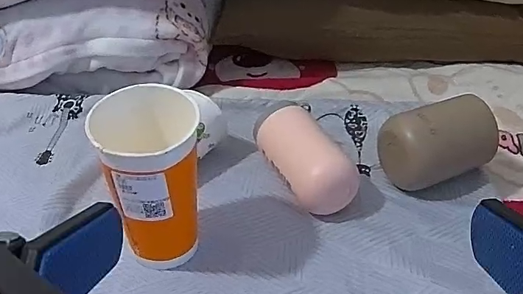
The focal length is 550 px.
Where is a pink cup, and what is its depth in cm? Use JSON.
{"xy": [310, 161], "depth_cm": 48.0}
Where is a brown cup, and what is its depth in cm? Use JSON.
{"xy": [437, 150], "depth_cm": 48.9}
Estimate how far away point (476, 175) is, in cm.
54.2
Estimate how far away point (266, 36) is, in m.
0.73
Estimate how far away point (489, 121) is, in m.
0.51
